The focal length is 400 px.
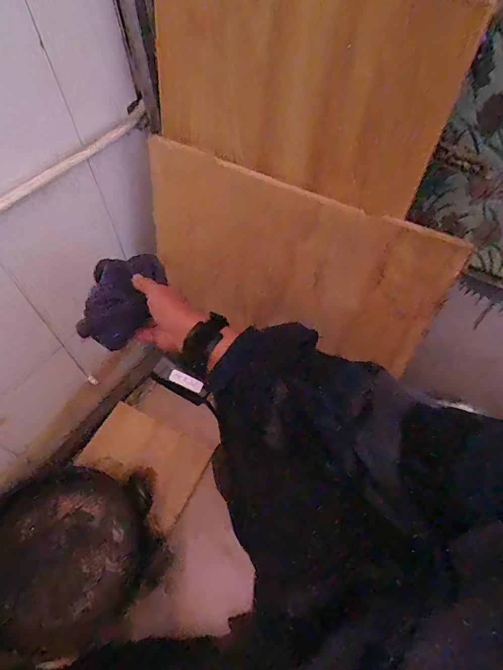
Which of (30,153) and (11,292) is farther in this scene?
(11,292)

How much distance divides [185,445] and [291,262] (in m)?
0.529

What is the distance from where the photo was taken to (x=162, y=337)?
50.2cm

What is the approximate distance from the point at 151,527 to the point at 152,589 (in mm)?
112

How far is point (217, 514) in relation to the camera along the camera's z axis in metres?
0.872

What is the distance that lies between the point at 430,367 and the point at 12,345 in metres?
0.730

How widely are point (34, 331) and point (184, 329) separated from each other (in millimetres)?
444

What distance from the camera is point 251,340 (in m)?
0.447

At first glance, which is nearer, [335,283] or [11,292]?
[335,283]

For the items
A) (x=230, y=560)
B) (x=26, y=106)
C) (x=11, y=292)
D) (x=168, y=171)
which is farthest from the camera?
(x=230, y=560)

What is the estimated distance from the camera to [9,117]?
0.532m

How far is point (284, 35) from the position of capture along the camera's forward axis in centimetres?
46.9

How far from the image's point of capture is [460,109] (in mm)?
439

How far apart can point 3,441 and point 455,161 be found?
864mm

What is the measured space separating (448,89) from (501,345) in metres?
0.359

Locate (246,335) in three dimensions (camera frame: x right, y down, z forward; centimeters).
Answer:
(-0.6, 0.1, 44.8)

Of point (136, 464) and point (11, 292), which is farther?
point (136, 464)

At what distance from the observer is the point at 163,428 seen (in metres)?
0.937

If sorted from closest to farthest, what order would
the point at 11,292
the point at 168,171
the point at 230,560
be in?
1. the point at 168,171
2. the point at 11,292
3. the point at 230,560

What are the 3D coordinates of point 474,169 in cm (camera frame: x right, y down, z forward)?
(24.3, -18.1, 43.9)

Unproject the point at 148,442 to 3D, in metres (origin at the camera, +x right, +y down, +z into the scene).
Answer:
(-0.233, 0.242, 0.906)

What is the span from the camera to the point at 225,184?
608mm

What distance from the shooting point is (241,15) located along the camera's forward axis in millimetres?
473
